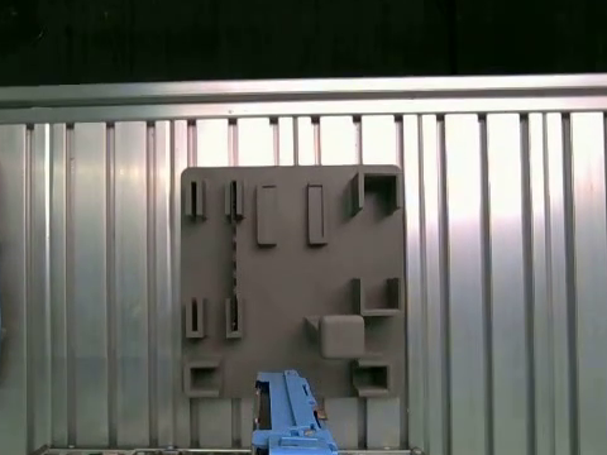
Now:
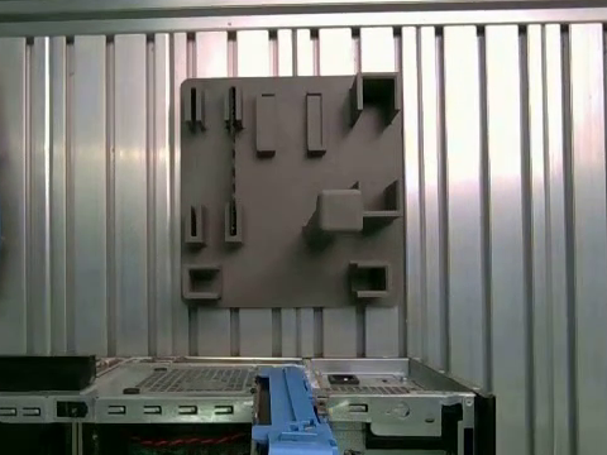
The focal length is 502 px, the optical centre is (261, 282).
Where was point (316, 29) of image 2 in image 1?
[317, 116]
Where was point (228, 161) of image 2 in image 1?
[229, 253]
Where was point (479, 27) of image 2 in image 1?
[481, 115]
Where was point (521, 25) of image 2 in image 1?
[522, 114]
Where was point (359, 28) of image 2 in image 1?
[360, 115]
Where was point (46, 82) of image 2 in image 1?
[46, 169]
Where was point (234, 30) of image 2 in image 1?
[235, 118]
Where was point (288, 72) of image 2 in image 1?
[289, 161]
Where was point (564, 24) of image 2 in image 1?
[565, 113]
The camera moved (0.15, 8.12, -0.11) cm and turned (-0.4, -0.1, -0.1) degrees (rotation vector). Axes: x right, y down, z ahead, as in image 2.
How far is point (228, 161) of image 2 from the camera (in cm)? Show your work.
Same point in image 1: (229, 253)
Lens distortion: small
Corrected for the turn = (229, 253) rotated by (0.4, 0.1, 0.1) degrees = (230, 249)
Disparity in y = 249 - 161 = 88 px
Pixels from centre = 249 - 282 = -33 px
Depth = (focal length × move down - pixels from centre × move ahead) / disparity = (502 × 8.12 - (-33) × (-0.11)) / 88 = (4076.24 - 3.63) / 88 = 4072.61 / 88 = 46.3 cm
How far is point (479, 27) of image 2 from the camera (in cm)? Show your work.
Same point in image 1: (481, 115)
Lens distortion: small
Corrected for the turn = (481, 115) rotated by (0.4, 0.1, 0.1) degrees = (483, 111)
Disparity in y = 111 - 27 = 84 px
Pixels from centre = 111 - 282 = -171 px
Depth = (focal length × move down - pixels from centre × move ahead) / disparity = (502 × 8.12 - (-171) × (-0.11)) / 84 = (4076.24 - 18.81) / 84 = 4057.43 / 84 = 48.3 cm
